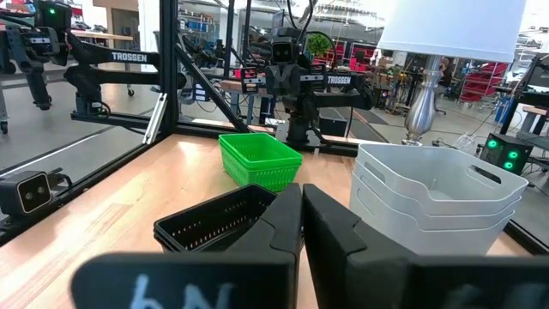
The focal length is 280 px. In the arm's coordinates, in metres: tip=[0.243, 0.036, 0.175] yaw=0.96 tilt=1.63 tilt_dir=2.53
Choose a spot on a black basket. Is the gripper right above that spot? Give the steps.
Black basket: at (214, 224)
Spot straight below the gripper: below the picture
Error right in the picture: about -0.072 m
Error up in the picture: about 0.213 m
Picture right, in the arm's axes = (cos(yaw), sin(yaw)) = (cos(0.96), sin(0.96)) = (0.574, 0.819)
Picture up, in the arm's axes = (-sin(yaw), cos(yaw)) = (-0.819, 0.574)
Move = error right * picture right + error up * picture up = -0.072 * (0.574, 0.819) + 0.213 * (-0.819, 0.574) = (-0.216, 0.063) m
Target = tip + move = (0.243, 0.036) + (-0.216, 0.063) = (0.027, 0.099) m
Distance to move = sqrt((-0.216)^2 + 0.063^2) = 0.225 m
Lined up (within 0.02 m)? 0.225 >= 0.02, so no
